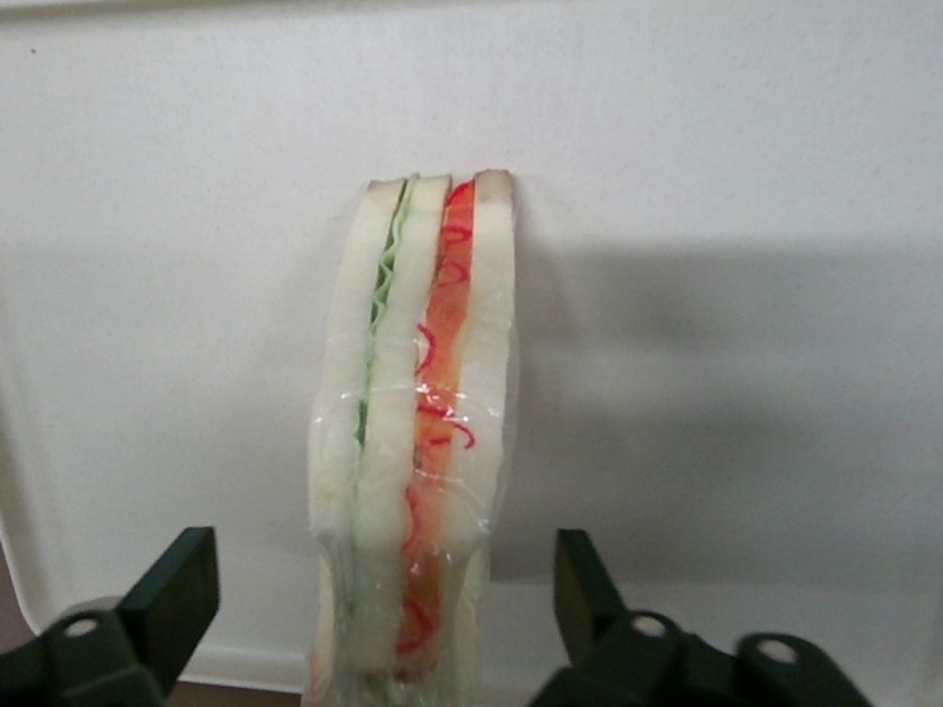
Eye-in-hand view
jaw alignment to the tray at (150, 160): left: 8.6 centimetres and up: 10.6 centimetres
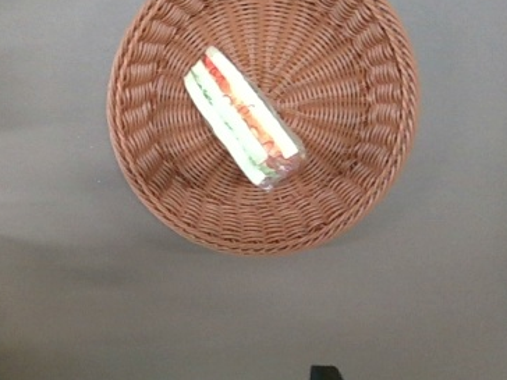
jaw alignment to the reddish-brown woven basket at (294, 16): right: 11.2 centimetres and up: 17.0 centimetres
